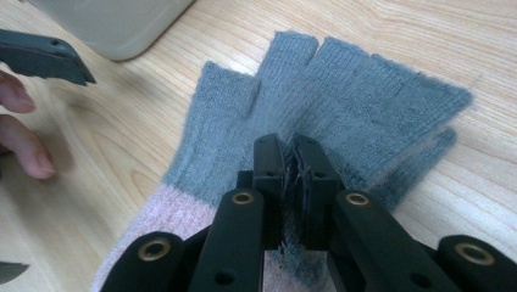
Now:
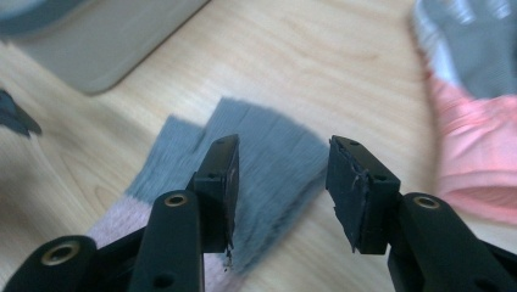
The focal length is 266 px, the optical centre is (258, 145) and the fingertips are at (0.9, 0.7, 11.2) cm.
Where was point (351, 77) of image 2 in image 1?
[458, 24]
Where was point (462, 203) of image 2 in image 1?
out of view
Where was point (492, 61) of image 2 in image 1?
out of view
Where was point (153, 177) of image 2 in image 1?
[196, 157]
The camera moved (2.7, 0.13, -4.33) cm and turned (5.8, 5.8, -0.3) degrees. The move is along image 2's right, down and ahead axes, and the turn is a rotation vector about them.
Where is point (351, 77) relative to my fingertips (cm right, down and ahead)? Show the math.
Match in image 1: (458, 24)
Lens distortion: small
Corrected for the turn = (458, 24) rotated by (-5.8, -5.8, 0.3) degrees = (413, 63)
Shift in x = 413 − 351 = 62 px
Pixels from centre = 413 − 258 = 155 px
Depth = (focal length × move right − pixels from centre × move ahead) / shift = (266 × 2.7 − 155 × (-4.33)) / 62 = (718.2 − (-671.15)) / 62 = 1389.35 / 62 = 22.4 cm
Right of the camera = (x − centre x) × depth / focal length = (351 − 258) × 22.4 / 266 = 7.8 cm
Down from the camera = (y − centre y) × depth / focal length = (77 − 145) × 22.4 / 266 = -5.7 cm
Offset = (right, down, depth) − fingertips = (7.8, -5.7, 22.4) − (0.9, 0.7, 11.2) = (6.9, -6.4, 11.2) cm
Between the fingers? no
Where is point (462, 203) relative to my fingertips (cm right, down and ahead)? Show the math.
Match in image 1: out of view, so can't triangulate
Estimated depth ≈ 15.3 cm
Right of the camera ≈ 11.9 cm
Down from the camera ≈ 3.4 cm
Offset = (right, down, depth) − fingertips = (11.9, 3.4, 15.3) − (0.9, 0.7, 11.2) = (11.0, 2.7, 4.1) cm
Between the fingers? no
